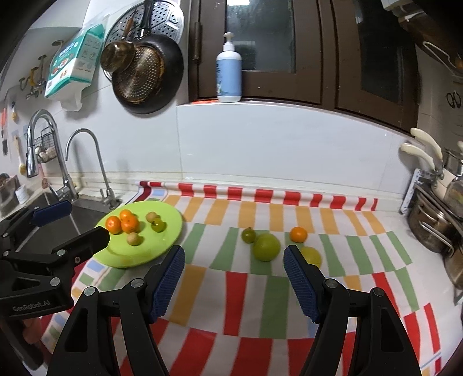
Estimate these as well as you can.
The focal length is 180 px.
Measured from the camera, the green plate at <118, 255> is 27.8 cm away.
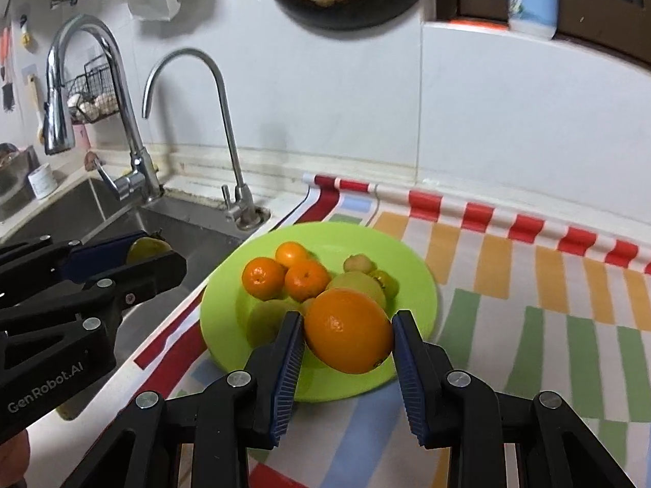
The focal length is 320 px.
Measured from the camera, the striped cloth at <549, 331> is 24.9 cm away.
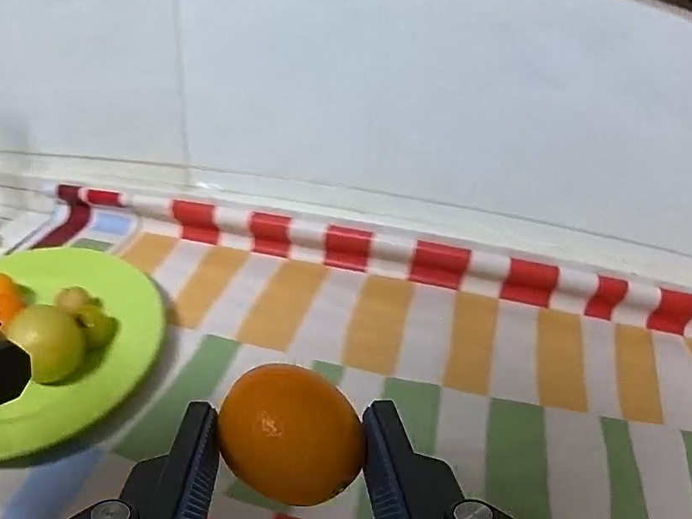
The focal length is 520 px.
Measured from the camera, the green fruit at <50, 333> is 29.0 cm away.
